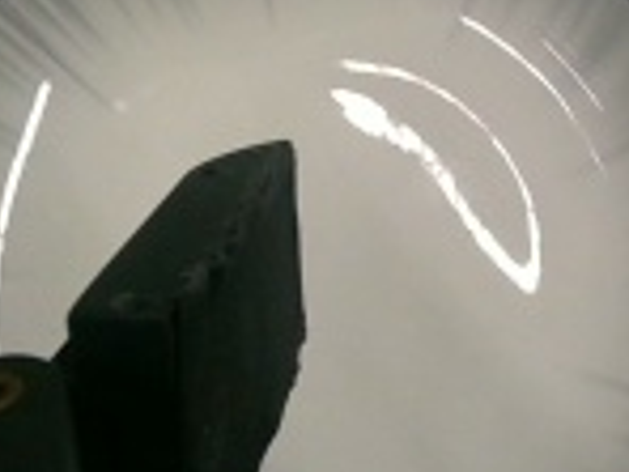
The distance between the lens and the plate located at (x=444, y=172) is 21.2 cm.
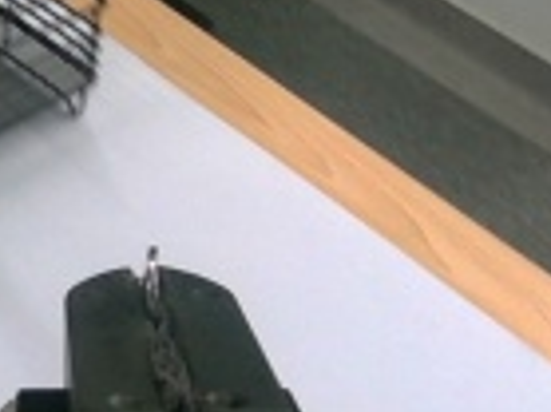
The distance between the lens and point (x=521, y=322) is 48.4 cm.
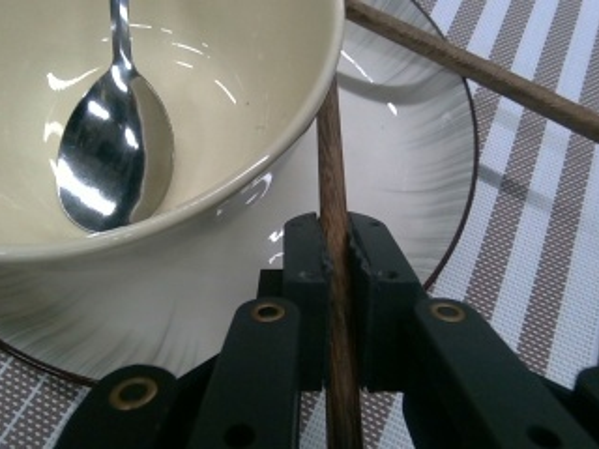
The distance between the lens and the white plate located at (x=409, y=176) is 14.8 cm.
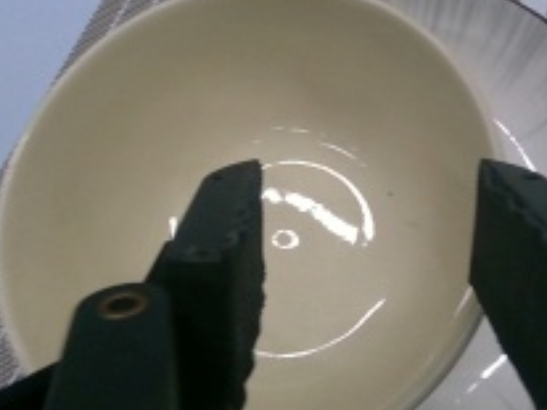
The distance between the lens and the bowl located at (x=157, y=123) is 17.7 cm.
